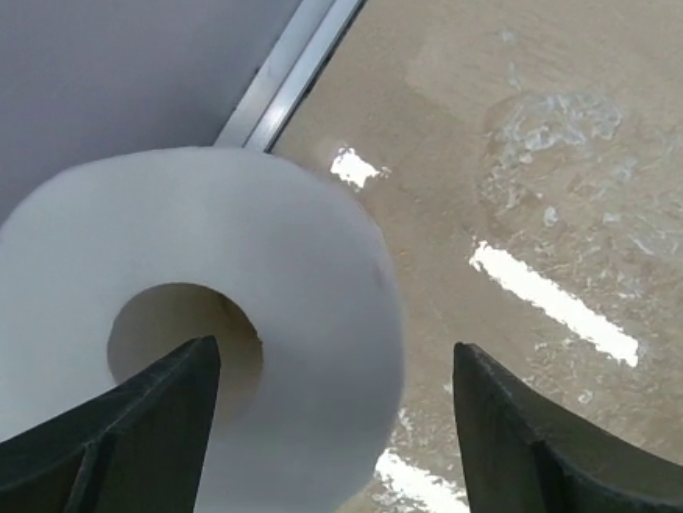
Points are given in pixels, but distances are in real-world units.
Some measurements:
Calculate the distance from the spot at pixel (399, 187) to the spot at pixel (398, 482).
0.130 meters

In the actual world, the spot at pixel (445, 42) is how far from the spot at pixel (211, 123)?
0.104 meters

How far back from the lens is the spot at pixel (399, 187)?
0.257 meters

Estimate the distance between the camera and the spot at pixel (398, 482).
0.269 meters

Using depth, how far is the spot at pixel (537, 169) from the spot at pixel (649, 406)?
0.115 meters

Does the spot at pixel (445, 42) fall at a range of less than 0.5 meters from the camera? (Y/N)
Y

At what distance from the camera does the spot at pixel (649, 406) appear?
0.259 meters

